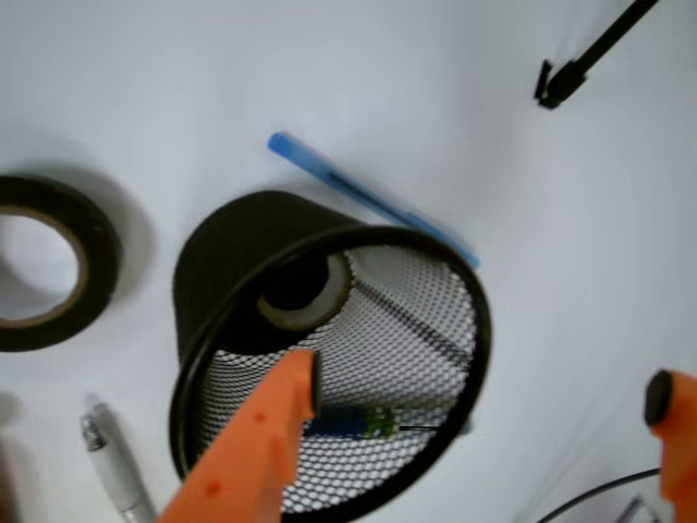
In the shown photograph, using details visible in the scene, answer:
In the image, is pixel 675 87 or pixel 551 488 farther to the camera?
pixel 551 488

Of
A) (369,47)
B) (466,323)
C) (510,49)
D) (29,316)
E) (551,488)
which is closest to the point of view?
(466,323)

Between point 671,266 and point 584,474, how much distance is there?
0.248 metres

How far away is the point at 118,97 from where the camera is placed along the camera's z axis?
0.141 metres

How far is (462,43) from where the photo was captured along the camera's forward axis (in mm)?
200

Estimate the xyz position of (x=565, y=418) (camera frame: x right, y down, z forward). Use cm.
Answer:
(20.1, 14.8, 36.6)

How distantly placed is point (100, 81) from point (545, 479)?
0.473 meters

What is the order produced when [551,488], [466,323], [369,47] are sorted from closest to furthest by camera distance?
[466,323], [369,47], [551,488]

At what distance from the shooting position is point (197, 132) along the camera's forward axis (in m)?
0.156

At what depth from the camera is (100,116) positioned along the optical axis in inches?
5.51

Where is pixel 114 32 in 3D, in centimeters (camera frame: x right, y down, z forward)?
(-9.0, -8.6, 13.5)

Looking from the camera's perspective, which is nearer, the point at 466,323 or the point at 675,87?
the point at 466,323

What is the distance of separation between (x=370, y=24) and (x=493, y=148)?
0.103m

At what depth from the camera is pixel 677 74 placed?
293 millimetres

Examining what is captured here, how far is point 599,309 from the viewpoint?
33.8cm

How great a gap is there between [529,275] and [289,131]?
20.5 centimetres

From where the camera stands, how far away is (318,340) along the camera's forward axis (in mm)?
198

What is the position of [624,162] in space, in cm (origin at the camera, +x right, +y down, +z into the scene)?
(20.8, -8.3, 29.3)

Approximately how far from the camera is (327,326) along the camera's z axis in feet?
0.653

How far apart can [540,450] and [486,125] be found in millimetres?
312

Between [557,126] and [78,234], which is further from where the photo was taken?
[557,126]

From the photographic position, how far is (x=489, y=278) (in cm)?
26.1

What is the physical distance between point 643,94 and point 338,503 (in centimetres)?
34.3
